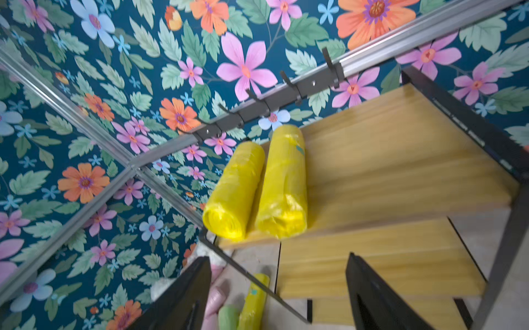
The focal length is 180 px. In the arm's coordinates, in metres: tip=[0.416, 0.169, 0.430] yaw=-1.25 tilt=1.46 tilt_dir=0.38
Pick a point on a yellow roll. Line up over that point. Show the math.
Yellow roll: at (228, 206)
Going straight down, the gripper lands at: (323, 317)
Gap right in the image ≈ -0.068 m
Gap up in the image ≈ 0.087 m
Image right, in the arm's axes = (cos(yaw), sin(yaw)) = (cos(-1.25), sin(-1.25)) = (0.315, -0.949)
Image up, in the arm's axes = (-sin(yaw), cos(yaw)) = (0.949, 0.315)
Move = gap right × image right + gap up × image up = -0.068 × (0.315, -0.949) + 0.087 × (0.949, 0.315) = (0.061, 0.092) m
New position = tip + move = (0.416, 0.169) + (0.061, 0.092) = (0.477, 0.261) m
Length of the move = √(0.061² + 0.092²) = 0.110 m
Lined up to begin with (within 0.02 m)? 0.110 ≥ 0.02, so no
